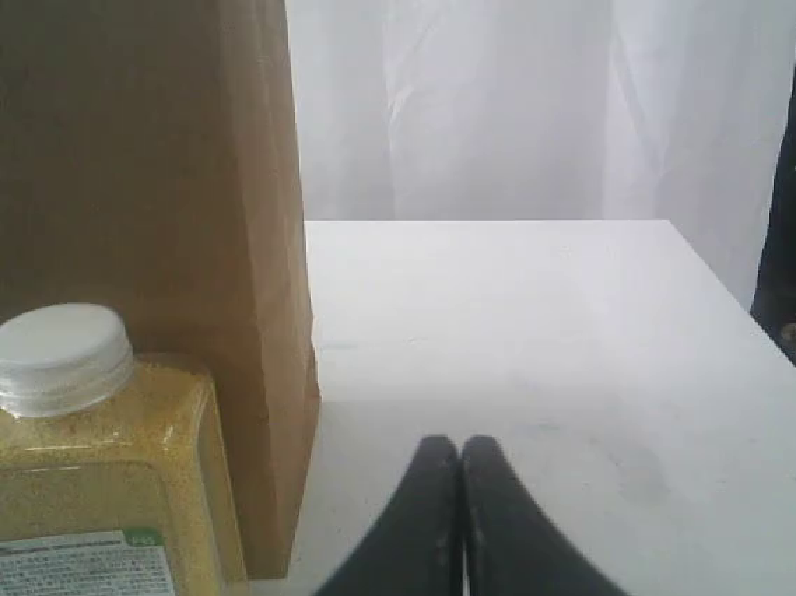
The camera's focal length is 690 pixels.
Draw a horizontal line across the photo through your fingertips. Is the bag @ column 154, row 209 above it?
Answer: Yes
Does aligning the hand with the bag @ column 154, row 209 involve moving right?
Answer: No
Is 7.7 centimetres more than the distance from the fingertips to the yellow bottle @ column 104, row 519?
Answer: No
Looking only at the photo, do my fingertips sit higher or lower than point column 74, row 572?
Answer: Higher
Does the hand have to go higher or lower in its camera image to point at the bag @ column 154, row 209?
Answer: Up
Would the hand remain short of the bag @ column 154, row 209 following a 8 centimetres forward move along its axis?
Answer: Yes
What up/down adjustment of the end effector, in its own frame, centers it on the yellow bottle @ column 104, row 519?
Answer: 7.5 centimetres down
